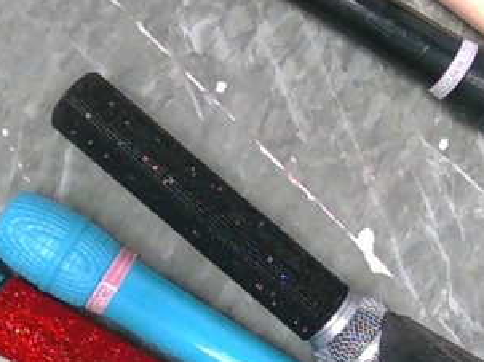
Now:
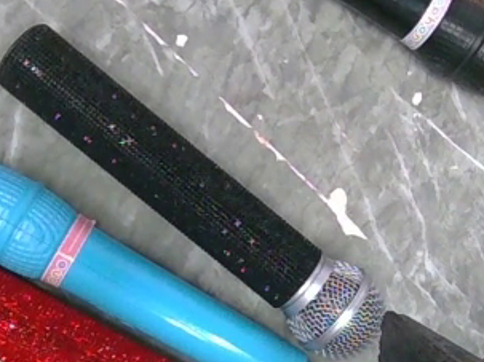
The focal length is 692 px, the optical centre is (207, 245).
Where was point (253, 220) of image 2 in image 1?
[284, 257]
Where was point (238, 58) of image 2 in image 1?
[273, 104]
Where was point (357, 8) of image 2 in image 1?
[386, 60]
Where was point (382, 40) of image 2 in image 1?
[410, 89]
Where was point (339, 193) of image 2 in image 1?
[367, 233]
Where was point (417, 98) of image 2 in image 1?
[444, 143]
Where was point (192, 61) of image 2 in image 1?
[230, 106]
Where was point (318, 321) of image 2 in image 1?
[344, 353]
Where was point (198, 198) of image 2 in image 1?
[233, 235]
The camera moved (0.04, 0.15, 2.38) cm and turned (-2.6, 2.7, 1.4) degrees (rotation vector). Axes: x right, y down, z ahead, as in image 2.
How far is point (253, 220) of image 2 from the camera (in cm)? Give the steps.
Same point in image 1: (284, 257)
Lens distortion: small
Without the rotation = (284, 257) rotated by (2.6, -2.7, -1.4) degrees = (251, 224)
Parallax in y = 224 − 220 = 4 px, too small to triangulate
Depth by eye ≈ 34.6 cm
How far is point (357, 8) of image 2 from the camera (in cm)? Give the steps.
Same point in image 1: (386, 60)
Lens distortion: small
Without the rotation = (386, 60) rotated by (2.6, -2.7, -1.4) degrees = (349, 24)
Parallax in y = 24 − 8 = 16 px
Pixels from centre = 24 − 245 = -221 px
Depth = (focal length × move down − pixels from centre × move ahead) / parallax = (692 × 0.15 − (-221) × 2.38) / 16 = (103.8 − (-525.98)) / 16 = 629.78 / 16 = 39.4 cm
